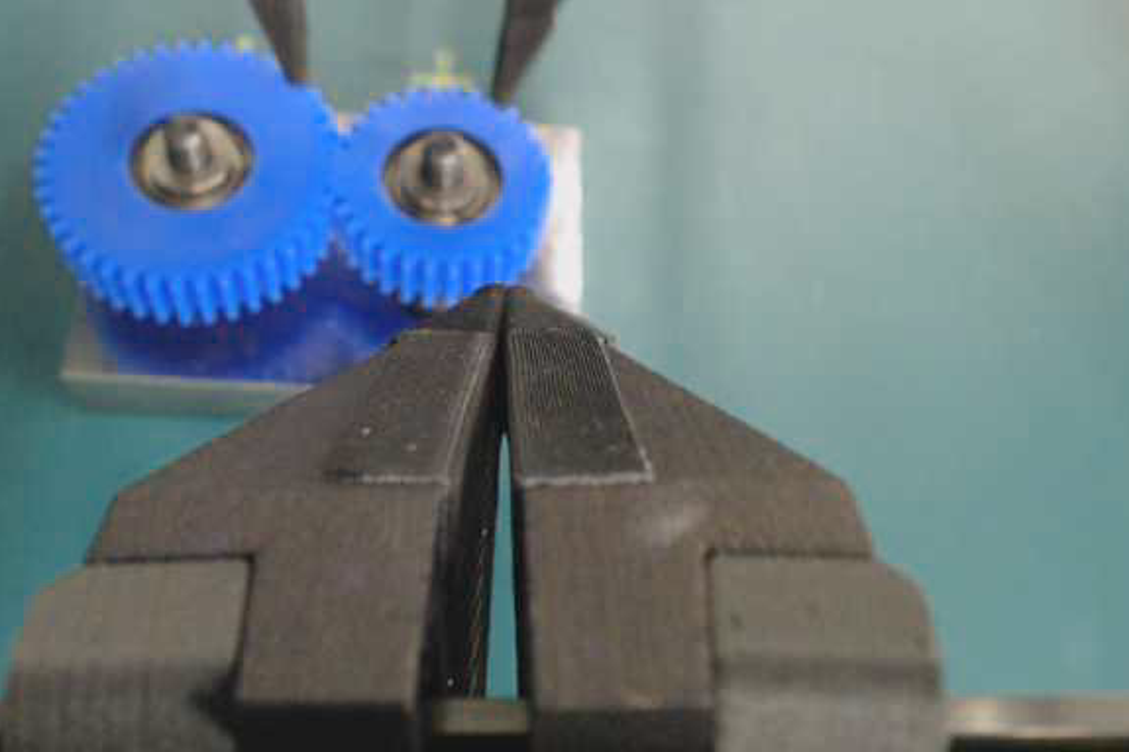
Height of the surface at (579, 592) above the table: 28 centimeters
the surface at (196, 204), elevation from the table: 6 centimeters
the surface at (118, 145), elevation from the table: 6 centimeters
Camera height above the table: 35 centimeters
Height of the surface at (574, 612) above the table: 28 centimeters
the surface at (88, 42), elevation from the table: 0 centimeters
